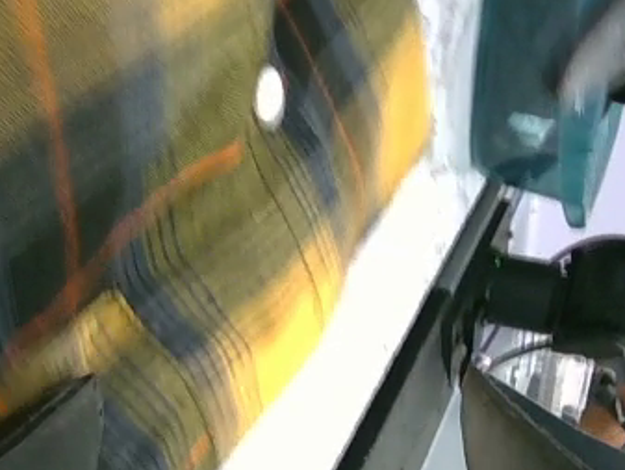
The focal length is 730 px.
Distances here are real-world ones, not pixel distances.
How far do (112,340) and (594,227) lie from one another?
84.3 cm

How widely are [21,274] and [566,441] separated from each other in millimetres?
88

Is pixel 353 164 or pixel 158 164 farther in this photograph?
pixel 353 164

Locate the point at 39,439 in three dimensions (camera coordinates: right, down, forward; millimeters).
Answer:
(-42, 31, 108)

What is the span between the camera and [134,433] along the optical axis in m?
0.152

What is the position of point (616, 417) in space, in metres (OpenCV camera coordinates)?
(0.675, 0.405, 1.603)

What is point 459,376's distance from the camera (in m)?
0.584

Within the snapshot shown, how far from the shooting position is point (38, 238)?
11.8 centimetres

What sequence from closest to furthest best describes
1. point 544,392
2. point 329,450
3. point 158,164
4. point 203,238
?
point 158,164 → point 203,238 → point 329,450 → point 544,392

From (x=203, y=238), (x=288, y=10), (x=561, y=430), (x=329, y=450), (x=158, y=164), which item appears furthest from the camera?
(x=329, y=450)

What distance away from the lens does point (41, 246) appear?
4.72 inches

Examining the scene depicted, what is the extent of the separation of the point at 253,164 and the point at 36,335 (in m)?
0.072

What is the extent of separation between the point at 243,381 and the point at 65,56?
0.337 feet

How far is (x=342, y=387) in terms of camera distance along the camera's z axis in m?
0.364

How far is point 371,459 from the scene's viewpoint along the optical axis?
431mm

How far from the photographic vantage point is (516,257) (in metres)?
0.622

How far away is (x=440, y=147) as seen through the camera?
460 millimetres

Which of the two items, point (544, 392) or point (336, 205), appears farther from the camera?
point (544, 392)

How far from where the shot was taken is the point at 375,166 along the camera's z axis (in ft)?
0.803

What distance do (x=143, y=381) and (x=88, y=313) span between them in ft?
0.077

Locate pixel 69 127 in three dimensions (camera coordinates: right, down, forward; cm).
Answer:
(-3.8, -1.7, 11.5)

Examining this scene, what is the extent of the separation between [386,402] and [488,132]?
206 millimetres

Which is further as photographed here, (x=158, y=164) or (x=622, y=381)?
(x=622, y=381)
